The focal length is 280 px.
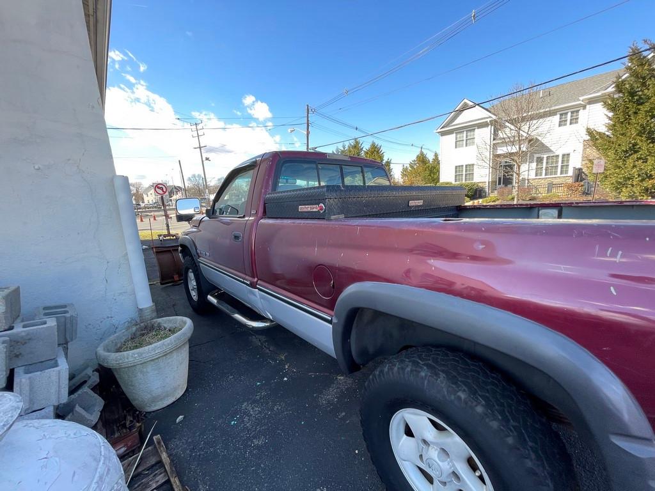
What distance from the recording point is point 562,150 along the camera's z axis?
1895cm

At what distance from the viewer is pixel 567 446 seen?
5.88ft

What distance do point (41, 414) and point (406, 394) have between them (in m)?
2.09

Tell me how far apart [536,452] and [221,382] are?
248 centimetres

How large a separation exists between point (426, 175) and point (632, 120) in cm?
1616

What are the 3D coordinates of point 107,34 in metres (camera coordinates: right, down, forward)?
(-3.48, -3.34, 4.48)

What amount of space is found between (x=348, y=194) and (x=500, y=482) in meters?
1.57

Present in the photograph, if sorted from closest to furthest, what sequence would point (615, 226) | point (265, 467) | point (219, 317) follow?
point (615, 226) → point (265, 467) → point (219, 317)

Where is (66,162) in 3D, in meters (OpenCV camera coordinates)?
(-2.20, -0.70, 2.39)

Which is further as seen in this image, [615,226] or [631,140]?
[631,140]

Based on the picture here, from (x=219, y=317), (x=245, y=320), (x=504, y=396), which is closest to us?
(x=504, y=396)

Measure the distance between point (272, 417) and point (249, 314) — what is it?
4.45 feet

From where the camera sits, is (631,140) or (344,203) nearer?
(344,203)

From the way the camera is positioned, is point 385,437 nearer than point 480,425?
No

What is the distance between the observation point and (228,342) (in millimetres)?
3432

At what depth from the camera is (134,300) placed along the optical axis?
2809mm

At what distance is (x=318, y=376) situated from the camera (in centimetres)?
272

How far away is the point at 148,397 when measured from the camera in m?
2.25

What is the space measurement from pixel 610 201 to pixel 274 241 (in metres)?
2.72

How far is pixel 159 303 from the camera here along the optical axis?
485 centimetres

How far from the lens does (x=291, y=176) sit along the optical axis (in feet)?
9.37

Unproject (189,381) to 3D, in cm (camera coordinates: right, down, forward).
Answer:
(-133, 131, 272)

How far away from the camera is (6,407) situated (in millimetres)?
1017
